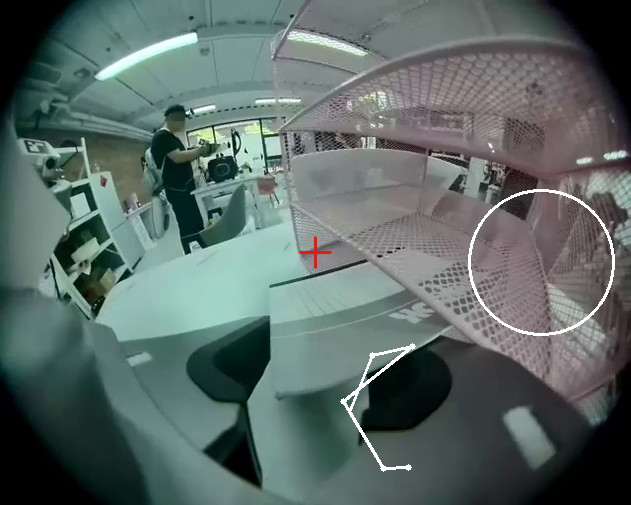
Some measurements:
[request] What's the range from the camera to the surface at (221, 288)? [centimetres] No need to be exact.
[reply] 17
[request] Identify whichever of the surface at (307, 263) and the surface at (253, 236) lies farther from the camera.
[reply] surface at (253, 236)
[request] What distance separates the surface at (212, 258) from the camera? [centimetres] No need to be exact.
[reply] 23
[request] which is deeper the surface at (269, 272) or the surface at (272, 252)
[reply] surface at (272, 252)
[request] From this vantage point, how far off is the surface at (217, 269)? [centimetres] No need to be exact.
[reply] 20
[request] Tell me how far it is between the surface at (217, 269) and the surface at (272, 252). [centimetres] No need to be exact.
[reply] 9
